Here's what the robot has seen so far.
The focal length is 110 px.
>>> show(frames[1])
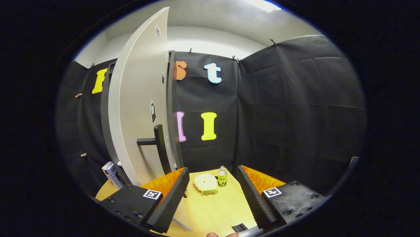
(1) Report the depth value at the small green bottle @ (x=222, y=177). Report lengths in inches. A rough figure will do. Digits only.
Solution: 25
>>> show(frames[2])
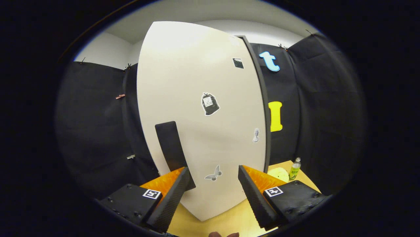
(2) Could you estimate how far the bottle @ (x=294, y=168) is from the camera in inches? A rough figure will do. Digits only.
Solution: 19
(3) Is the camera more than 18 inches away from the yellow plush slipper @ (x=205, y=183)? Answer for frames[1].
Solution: Yes
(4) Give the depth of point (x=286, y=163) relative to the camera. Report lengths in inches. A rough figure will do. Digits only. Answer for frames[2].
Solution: 27
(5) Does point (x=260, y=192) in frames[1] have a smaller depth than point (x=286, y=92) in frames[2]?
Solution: Yes
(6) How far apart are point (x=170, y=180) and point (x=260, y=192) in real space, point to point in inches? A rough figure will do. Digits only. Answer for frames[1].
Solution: 4
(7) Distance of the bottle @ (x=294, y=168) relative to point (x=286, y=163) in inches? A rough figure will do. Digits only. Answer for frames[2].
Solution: 9
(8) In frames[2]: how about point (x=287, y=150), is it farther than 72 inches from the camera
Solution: No
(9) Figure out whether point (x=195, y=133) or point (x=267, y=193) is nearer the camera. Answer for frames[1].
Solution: point (x=267, y=193)
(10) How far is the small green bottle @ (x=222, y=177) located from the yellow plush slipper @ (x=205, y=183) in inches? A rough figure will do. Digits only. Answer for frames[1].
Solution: 5
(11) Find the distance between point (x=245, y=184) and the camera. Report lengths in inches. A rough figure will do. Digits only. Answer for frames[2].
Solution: 4
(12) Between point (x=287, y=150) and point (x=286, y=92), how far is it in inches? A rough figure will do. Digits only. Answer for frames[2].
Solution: 27
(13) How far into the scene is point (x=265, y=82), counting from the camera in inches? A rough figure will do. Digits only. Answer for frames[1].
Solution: 33
